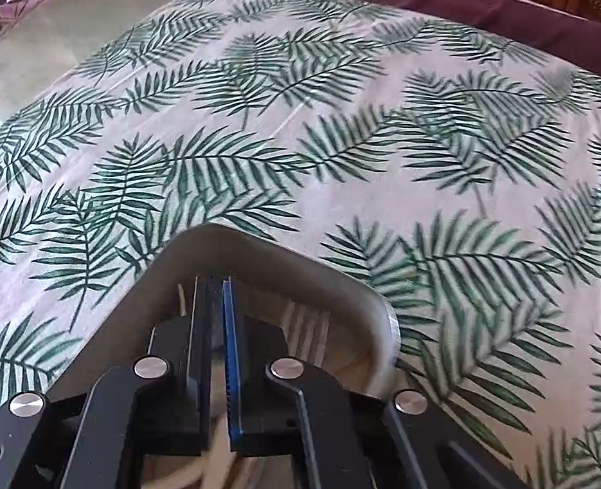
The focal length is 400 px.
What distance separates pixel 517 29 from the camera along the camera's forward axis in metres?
0.663

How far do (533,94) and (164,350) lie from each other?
1.404 feet

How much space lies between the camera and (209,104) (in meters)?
0.345

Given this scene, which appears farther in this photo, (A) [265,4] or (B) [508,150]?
(A) [265,4]

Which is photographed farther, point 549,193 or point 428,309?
point 549,193

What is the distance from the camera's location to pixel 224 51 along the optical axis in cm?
40.0

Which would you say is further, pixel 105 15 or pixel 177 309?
pixel 105 15

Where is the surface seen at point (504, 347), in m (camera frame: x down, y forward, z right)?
(0.064, 0.212, 0.126)

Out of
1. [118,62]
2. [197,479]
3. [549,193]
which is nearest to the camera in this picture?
[197,479]

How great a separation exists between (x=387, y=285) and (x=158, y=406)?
7.26 inches

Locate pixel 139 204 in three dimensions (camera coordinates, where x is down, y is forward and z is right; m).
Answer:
(-0.028, 0.277, -0.119)

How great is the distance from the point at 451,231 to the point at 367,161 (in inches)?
3.35

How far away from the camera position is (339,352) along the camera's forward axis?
21.0 cm

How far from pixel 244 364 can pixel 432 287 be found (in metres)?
0.177

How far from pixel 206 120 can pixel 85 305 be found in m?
0.192

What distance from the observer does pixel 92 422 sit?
6.0 cm

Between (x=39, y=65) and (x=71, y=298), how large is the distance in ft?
1.352

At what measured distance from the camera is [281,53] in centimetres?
39.4

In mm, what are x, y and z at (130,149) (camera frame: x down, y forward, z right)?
(-81, 313, -146)

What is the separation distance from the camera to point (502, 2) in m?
0.745

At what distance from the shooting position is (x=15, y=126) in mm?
342

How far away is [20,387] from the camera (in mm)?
193

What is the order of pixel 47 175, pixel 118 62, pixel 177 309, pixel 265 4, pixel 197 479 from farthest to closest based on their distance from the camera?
pixel 265 4
pixel 118 62
pixel 47 175
pixel 177 309
pixel 197 479
